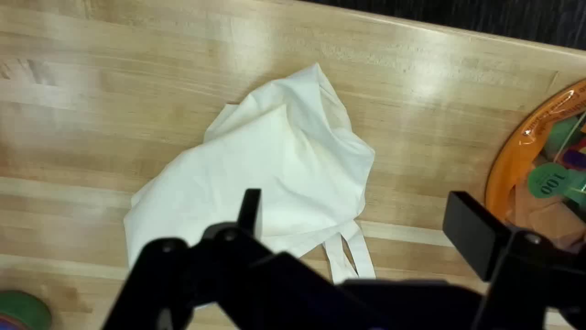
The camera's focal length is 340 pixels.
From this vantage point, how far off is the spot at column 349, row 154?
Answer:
34.9 cm
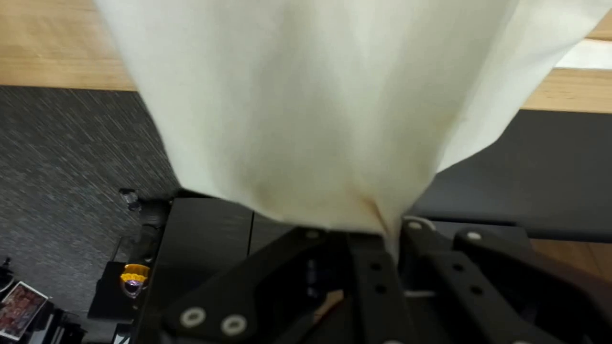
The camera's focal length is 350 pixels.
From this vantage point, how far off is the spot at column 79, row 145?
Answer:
205.3 cm
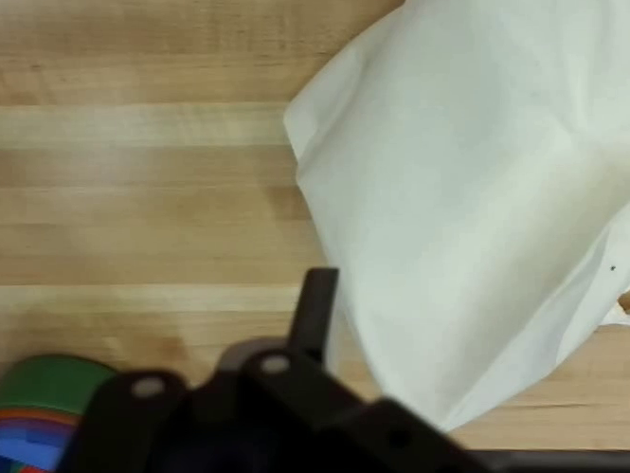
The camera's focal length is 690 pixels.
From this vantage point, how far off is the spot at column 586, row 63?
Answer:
22.1 cm
